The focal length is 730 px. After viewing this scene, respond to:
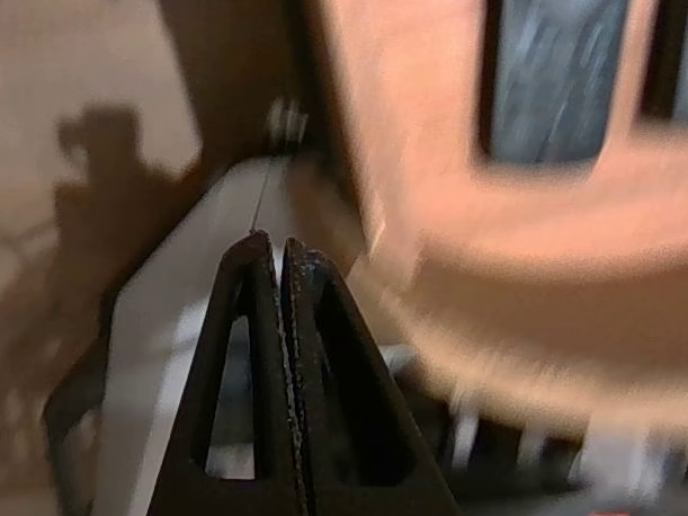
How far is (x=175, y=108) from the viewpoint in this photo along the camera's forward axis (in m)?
0.771

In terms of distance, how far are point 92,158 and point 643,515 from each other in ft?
2.072

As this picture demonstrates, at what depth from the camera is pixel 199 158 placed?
79.3 centimetres

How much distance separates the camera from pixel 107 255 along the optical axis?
2.657ft

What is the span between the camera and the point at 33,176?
76.5 centimetres

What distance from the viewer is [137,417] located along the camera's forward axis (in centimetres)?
59.2

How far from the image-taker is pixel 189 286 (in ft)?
1.824

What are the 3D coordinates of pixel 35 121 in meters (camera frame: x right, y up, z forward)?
(-0.333, 0.149, 0.748)

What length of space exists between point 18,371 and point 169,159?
0.325 m

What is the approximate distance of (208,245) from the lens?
1.795ft

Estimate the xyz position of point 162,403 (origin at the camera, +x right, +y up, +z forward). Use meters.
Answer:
(-0.150, -0.121, 0.584)

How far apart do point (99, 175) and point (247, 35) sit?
0.220m

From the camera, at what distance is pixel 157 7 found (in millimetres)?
739

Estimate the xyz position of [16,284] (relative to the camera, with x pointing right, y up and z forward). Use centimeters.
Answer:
(-38.3, -3.0, 80.1)

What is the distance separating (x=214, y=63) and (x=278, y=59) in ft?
0.223

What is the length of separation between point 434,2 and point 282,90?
19.52 inches

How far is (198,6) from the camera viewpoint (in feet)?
2.440
